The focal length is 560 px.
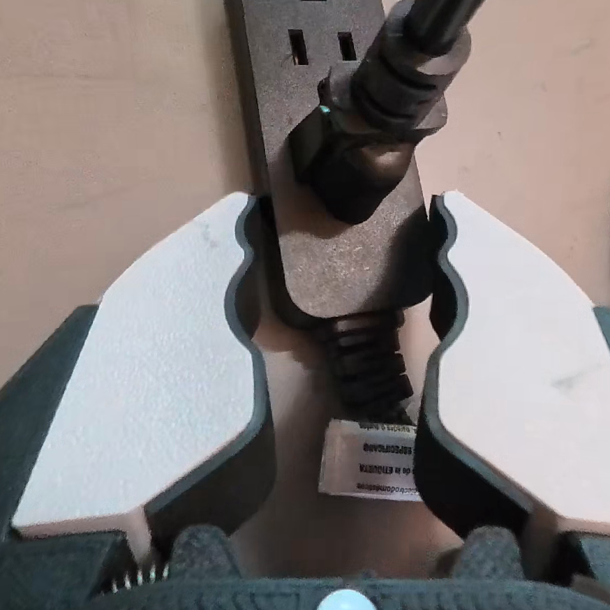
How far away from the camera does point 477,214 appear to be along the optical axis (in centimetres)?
11.3

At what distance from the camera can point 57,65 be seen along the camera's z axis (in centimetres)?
14.6

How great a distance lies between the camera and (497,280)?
0.10m

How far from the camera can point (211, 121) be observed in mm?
152

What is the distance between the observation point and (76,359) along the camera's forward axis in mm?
87

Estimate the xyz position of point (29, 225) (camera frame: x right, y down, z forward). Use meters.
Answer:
(-0.066, -0.021, 0.140)

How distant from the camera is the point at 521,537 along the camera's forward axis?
6.7cm

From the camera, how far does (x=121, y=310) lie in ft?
0.31

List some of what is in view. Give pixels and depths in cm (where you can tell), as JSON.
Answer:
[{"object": "black plug", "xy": [350, 153], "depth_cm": 10.4}, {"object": "power strip", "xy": [314, 72]}]

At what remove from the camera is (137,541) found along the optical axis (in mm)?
68

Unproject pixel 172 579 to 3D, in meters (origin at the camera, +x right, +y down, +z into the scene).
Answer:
(-0.013, 0.027, 0.063)
